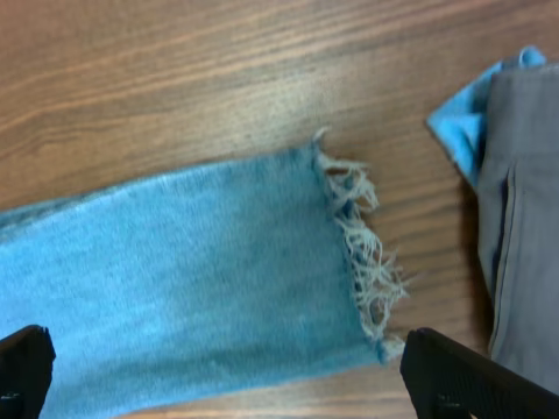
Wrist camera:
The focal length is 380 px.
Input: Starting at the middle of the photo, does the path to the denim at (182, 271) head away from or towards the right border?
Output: away from
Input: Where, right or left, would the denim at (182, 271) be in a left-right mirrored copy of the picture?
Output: right
